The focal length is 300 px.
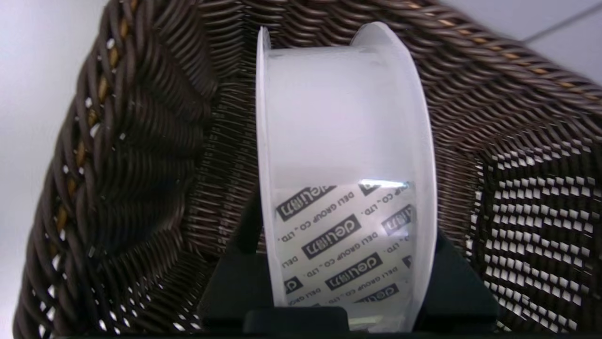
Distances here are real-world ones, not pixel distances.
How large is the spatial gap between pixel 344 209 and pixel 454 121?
0.183 metres

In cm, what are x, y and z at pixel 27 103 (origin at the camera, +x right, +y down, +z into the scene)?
(-17.3, -4.3, 18.9)

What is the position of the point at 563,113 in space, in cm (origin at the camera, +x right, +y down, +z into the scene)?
(16.2, -3.6, 18.5)

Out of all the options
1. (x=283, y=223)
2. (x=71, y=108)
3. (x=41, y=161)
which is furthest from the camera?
(x=41, y=161)

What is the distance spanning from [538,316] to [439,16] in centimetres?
20.8

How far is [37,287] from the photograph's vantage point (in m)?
0.098

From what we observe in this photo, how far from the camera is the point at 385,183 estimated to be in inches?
2.85

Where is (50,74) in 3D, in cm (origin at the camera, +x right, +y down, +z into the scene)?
(-16.2, -6.3, 19.4)

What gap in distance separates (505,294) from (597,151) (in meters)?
0.116

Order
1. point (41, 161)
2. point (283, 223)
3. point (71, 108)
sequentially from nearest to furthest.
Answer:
point (283, 223), point (71, 108), point (41, 161)

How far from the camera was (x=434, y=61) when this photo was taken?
0.548 ft

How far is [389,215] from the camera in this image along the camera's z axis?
0.239 ft

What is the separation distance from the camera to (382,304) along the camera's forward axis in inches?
3.05

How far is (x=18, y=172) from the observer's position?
0.185 meters

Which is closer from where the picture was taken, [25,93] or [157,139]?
[157,139]

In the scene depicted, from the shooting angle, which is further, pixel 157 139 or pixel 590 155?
pixel 590 155

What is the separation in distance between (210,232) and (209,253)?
0.046ft

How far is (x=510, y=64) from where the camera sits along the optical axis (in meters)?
0.158

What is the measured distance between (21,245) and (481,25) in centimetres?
28.8

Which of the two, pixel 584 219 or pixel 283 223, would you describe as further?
pixel 584 219

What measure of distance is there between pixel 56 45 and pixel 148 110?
0.421ft

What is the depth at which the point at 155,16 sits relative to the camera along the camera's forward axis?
0.376 feet

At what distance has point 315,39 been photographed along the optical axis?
0.172 meters
